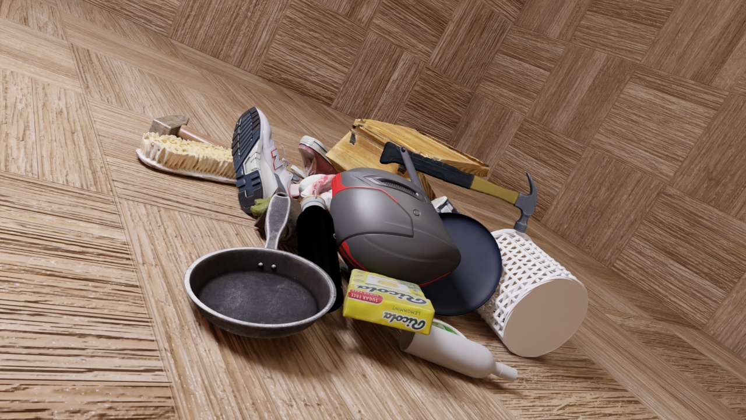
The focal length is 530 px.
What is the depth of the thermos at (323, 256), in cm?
84.2
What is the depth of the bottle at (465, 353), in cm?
82.7
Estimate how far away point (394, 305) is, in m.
0.773
